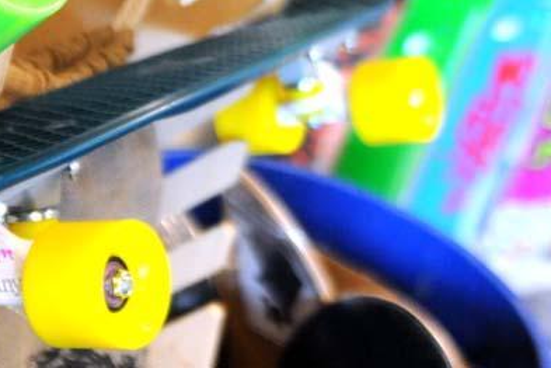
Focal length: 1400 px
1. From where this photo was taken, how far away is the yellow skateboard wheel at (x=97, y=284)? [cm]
61.8 centimetres.
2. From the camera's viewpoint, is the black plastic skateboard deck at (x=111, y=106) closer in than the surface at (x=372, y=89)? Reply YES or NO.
YES.
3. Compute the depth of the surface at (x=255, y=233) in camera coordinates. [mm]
1030 millimetres.
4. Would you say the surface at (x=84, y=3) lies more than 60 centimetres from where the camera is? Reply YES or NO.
YES.
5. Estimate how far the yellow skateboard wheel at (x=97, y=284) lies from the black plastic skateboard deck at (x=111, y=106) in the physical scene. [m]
0.108 metres.
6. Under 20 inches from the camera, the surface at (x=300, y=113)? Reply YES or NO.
NO.
